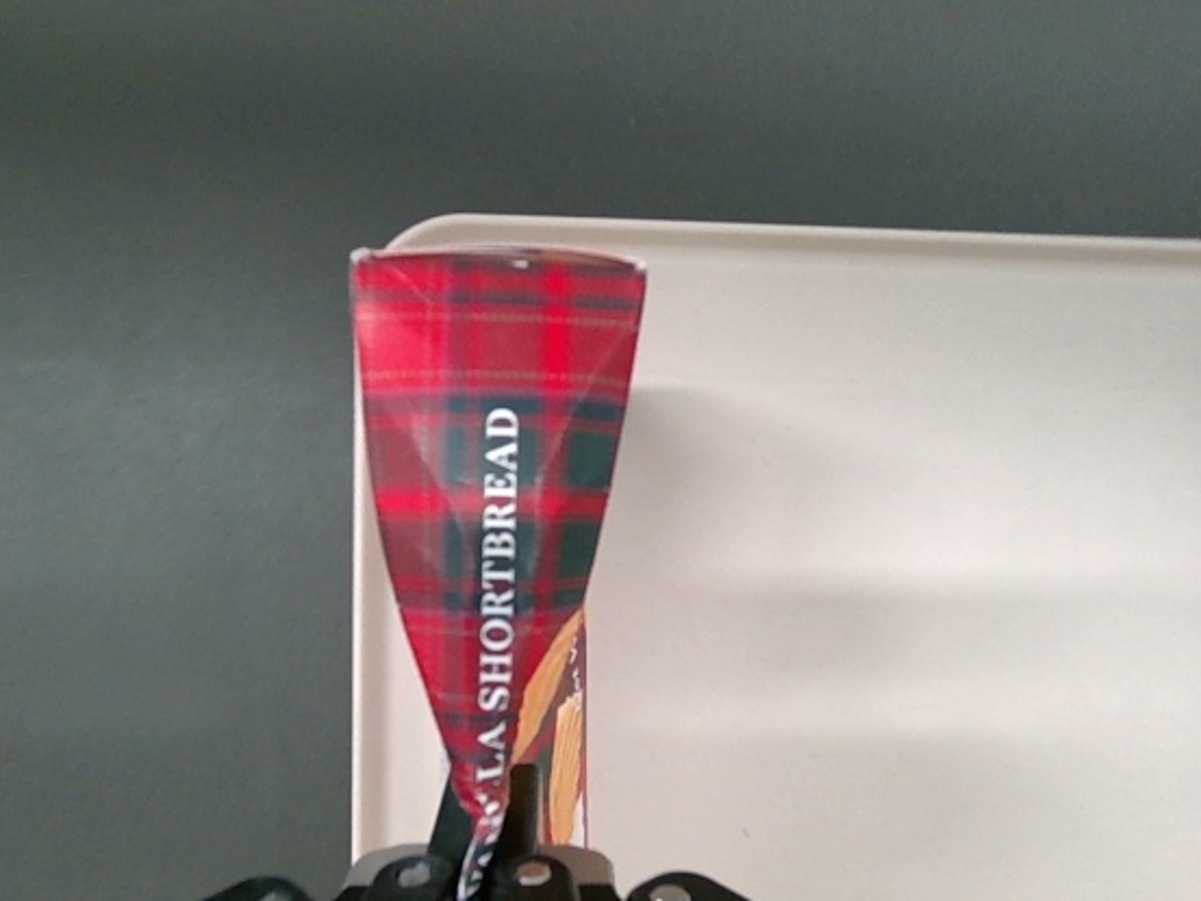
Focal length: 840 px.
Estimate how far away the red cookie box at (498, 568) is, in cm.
11.7
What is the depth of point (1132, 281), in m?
0.28
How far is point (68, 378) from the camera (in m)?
0.28
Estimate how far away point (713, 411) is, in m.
0.28
